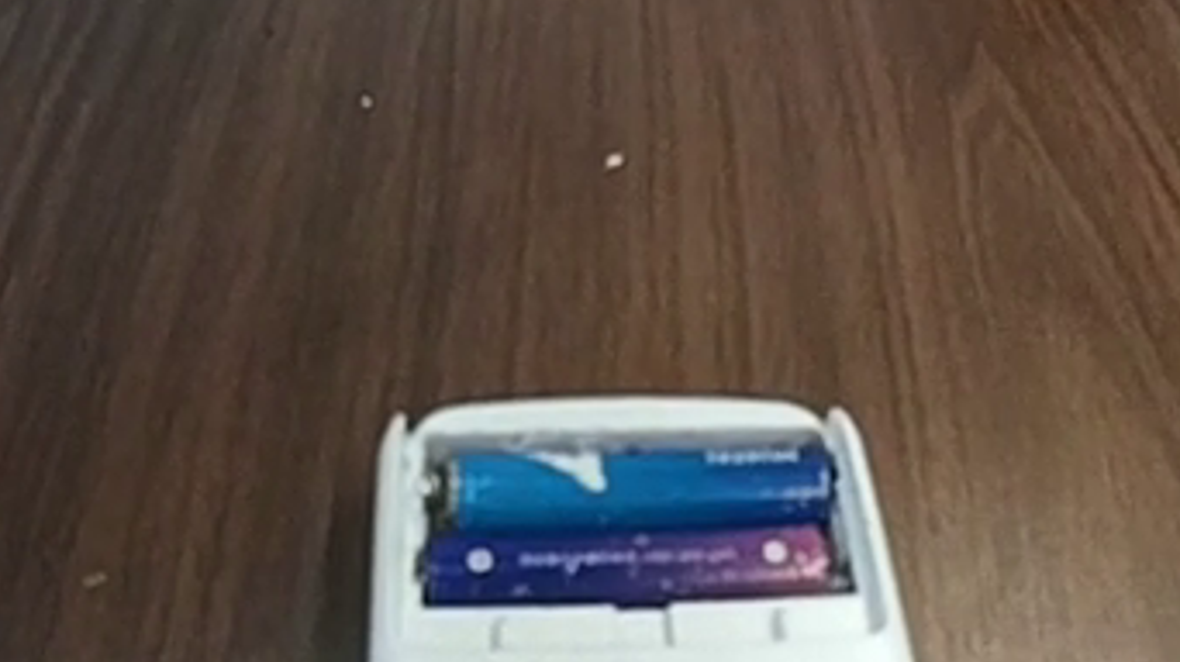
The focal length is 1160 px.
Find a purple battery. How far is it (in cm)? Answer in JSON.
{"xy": [470, 570], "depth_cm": 11.5}
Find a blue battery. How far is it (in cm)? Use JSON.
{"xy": [533, 491], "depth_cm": 12.3}
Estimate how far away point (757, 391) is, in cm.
15.0
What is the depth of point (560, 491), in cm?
12.3
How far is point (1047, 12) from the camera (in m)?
0.215
